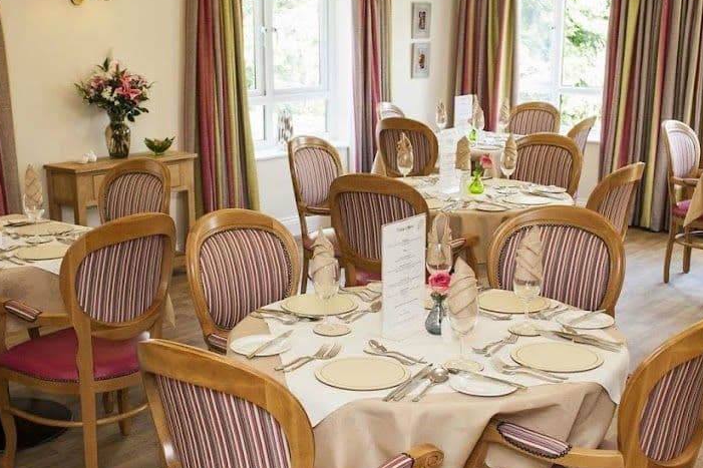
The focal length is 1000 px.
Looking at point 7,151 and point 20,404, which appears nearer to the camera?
point 20,404

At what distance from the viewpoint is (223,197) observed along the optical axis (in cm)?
694

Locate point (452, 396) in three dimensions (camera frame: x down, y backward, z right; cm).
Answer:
(39, -239, 24)

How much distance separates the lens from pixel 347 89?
26.9ft

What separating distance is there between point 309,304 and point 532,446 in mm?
1036

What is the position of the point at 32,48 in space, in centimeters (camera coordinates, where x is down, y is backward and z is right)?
(-107, -586, -185)

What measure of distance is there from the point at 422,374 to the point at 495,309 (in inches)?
24.8

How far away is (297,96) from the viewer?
791 cm

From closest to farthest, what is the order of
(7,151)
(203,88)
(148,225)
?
(148,225)
(7,151)
(203,88)

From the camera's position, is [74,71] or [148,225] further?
[74,71]

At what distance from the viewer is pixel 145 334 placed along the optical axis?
148 inches

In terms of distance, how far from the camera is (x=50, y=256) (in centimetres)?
379

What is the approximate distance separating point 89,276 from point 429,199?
2084mm

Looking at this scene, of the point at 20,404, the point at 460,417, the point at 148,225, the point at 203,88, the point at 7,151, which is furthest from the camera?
the point at 203,88

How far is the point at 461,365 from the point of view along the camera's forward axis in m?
2.58

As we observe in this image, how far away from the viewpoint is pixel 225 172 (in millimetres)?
6945

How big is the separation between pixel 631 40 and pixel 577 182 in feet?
8.59

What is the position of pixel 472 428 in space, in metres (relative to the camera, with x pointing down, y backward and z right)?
(0.46, -2.34, 0.29)

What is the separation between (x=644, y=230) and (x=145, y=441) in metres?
5.25

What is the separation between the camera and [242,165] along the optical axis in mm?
7098

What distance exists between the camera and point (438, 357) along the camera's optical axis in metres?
2.66

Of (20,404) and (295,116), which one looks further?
(295,116)

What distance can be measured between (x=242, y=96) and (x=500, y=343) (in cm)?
452
